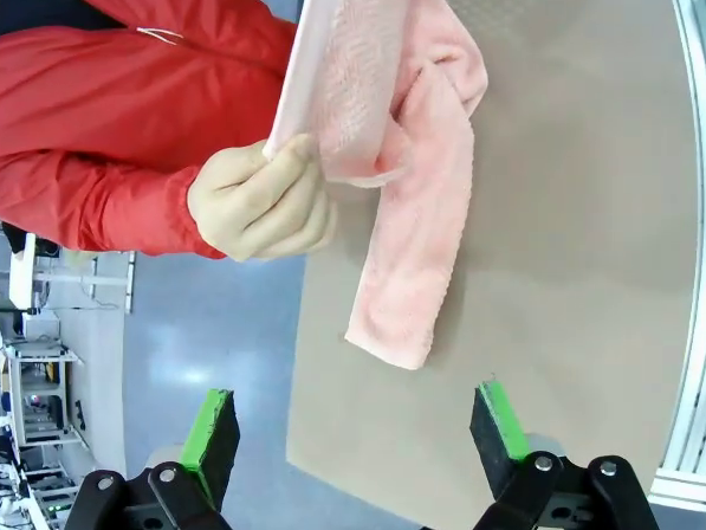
### I'd like the distance from the camera to the spot at pixel [502, 256]. Measure in inches. A rough figure will do. Digits only.
21

### What's the camera depth reading for the spot at pixel [502, 97] (inches)? A rough figure will do. Digits only.
22

### please estimate depth for the spot at pixel [475, 65]
Measure in inches. A rough figure will do. Digits only.
22

### From the camera, how far is the spot at pixel [5, 308] (inches)? A rough figure will do. Digits only.
156

